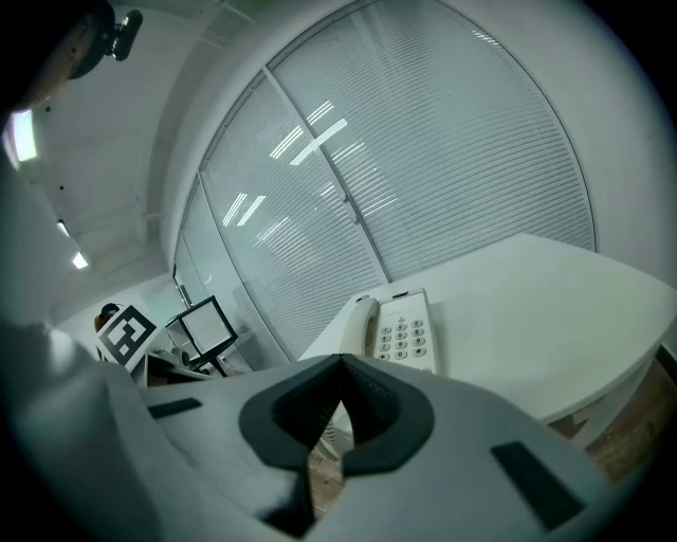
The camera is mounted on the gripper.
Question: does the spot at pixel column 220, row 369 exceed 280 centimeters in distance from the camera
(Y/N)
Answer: N

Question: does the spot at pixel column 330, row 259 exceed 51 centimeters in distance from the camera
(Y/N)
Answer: Y

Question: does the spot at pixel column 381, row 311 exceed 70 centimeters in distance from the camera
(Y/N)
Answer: N

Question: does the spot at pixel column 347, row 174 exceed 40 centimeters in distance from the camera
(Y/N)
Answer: Y

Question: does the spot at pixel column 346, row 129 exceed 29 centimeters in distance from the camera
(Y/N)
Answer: Y

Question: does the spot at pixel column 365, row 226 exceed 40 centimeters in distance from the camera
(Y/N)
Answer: Y

